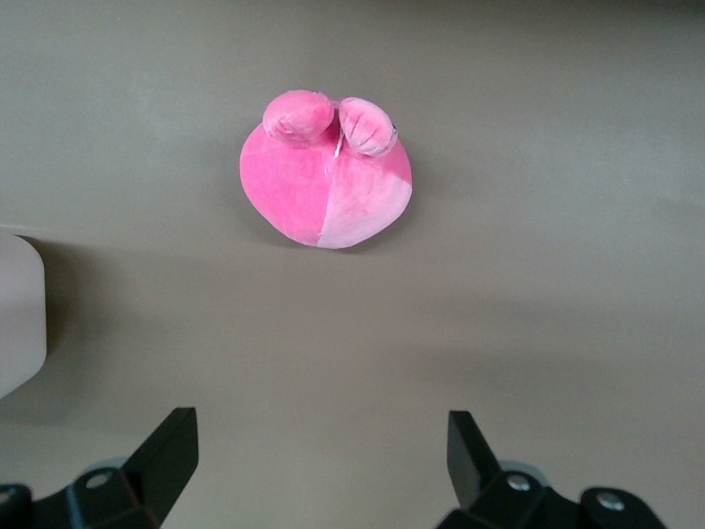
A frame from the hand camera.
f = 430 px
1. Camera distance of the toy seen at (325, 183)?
39.0 centimeters
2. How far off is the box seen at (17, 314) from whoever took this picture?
48.4 centimeters
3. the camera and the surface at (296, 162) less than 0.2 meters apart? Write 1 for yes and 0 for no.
0
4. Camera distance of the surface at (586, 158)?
53.3 centimeters
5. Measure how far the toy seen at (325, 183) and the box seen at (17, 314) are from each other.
39.5 centimeters
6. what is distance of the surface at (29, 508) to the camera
10.4 centimeters
